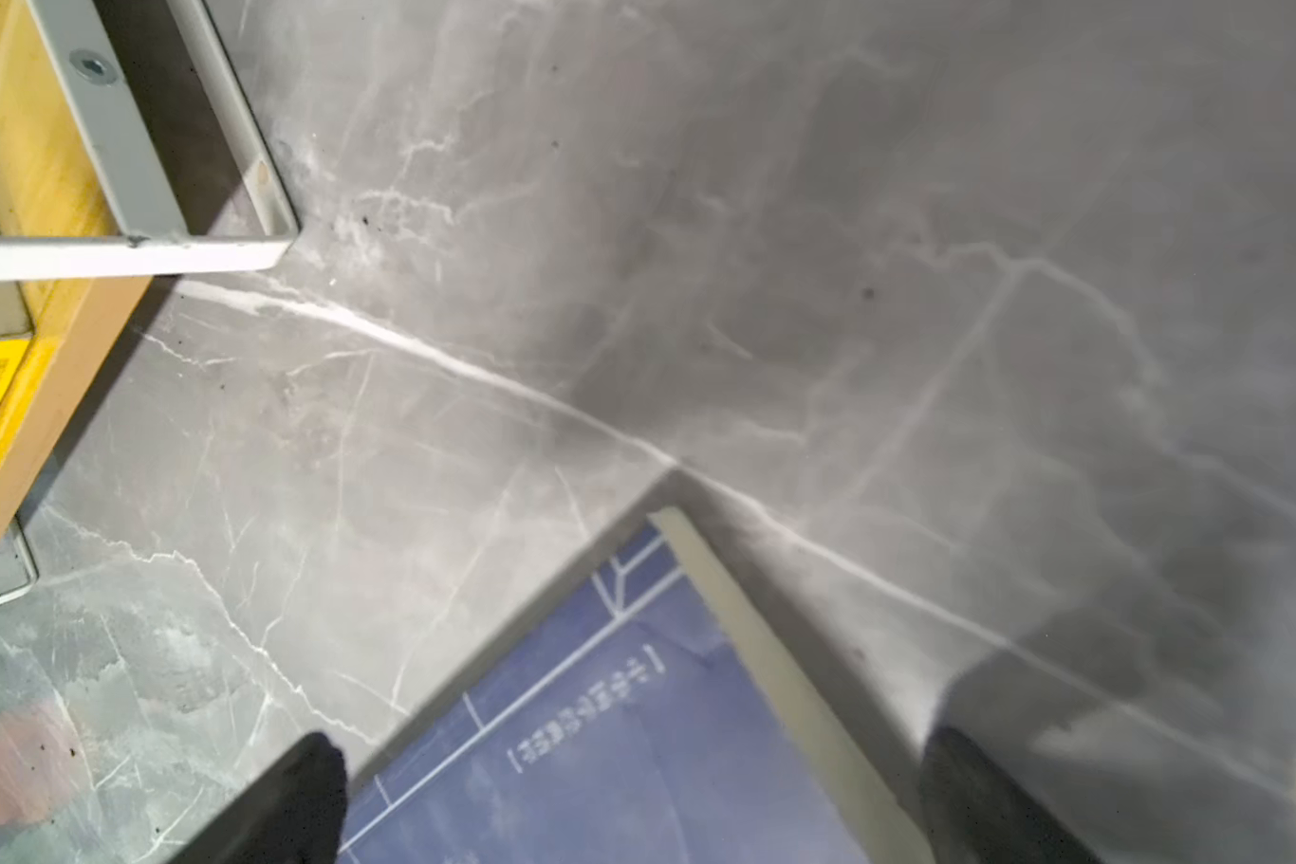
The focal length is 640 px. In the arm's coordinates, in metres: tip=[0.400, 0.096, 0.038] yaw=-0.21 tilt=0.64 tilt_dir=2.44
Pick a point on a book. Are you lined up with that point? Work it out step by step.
Book: pixel (612, 814)
Spot straight below the gripper: (687, 683)
Offset right in the picture ≈ -0.015 m
Offset up in the picture ≈ -0.031 m
Picture right, in the arm's axes = (cos(yaw), sin(yaw)) = (cos(-0.21), sin(-0.21)) = (0.978, -0.208)
Picture up, in the arm's axes = (-sin(yaw), cos(yaw)) = (0.208, 0.978)
Move = offset right × picture right + offset up × picture up = -0.015 × (0.978, -0.208) + (-0.031) × (0.208, 0.978) = (-0.021, -0.027) m
Target = tip + move = (0.400, 0.096) + (-0.021, -0.027) = (0.379, 0.069) m
Length of the move = √((-0.021)² + (-0.027)²) = 0.034 m
Lined up (within 0.02 m)? 0.034 ≥ 0.02, so no
